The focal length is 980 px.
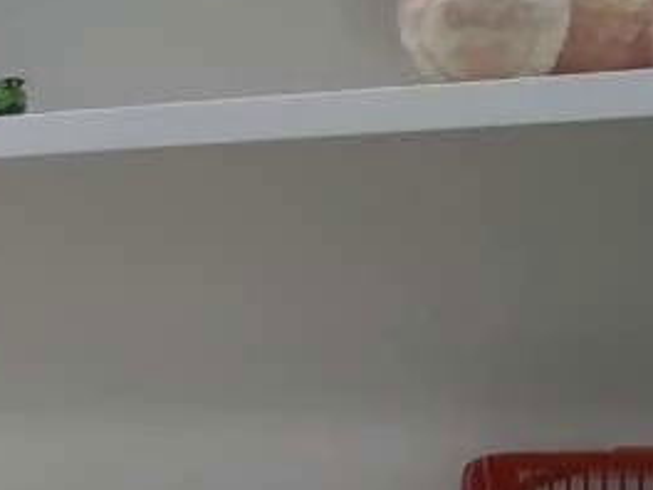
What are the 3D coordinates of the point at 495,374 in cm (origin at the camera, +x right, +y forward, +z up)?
(10.9, 66.2, -8.6)

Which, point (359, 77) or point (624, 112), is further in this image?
point (359, 77)

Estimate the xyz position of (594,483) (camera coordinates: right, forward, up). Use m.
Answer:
(0.172, 0.657, -0.156)

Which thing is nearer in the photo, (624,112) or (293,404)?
(624,112)

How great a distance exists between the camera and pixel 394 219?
2.145 ft

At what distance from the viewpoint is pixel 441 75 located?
44.3 centimetres

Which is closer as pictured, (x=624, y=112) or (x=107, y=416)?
(x=624, y=112)

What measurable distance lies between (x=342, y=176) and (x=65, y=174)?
19.0 cm

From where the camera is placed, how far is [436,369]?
663 millimetres

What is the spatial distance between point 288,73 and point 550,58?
242 mm

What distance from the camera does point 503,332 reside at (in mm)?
658

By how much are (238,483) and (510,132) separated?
0.298 meters

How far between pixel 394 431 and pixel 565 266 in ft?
0.507

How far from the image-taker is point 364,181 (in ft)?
2.140

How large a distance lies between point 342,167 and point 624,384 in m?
0.229

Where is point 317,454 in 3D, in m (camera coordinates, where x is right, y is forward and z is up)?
(-0.007, 0.673, -0.145)

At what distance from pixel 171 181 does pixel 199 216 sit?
3.0 centimetres

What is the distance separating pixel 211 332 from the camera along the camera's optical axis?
2.192 ft

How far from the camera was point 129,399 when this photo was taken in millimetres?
677

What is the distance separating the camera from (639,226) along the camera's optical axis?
0.648 meters

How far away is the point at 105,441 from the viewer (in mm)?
681
